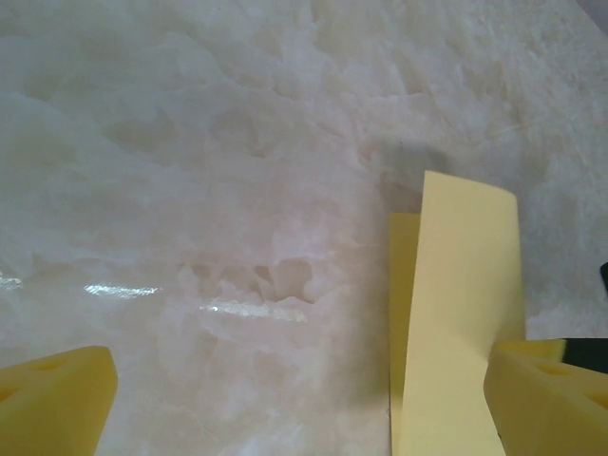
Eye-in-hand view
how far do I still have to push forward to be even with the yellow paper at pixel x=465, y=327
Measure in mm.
95 mm
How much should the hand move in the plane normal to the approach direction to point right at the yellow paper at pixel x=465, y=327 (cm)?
9.3 cm to the right; 6.8 cm down
